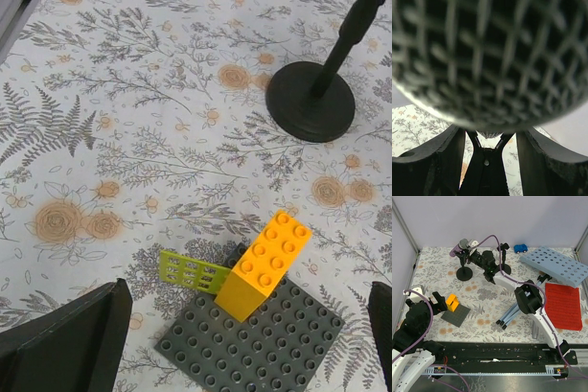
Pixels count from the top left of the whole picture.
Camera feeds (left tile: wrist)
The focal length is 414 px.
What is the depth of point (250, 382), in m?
0.352
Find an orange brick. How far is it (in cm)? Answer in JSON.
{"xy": [267, 264], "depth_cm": 29.5}
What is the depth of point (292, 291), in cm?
39.2
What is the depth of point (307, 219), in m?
0.441
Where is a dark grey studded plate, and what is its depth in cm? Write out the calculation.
Location: (257, 354)
Opposite edges: (197, 296), (309, 382)
Size in pixels = √((309 − 197)² + (382 − 296)²) = 141 px
Physical size ≈ 12.5 cm
Depth = focal length × physical size ÷ size in pixels = 414 × 12.5 ÷ 141 = 36.7 cm
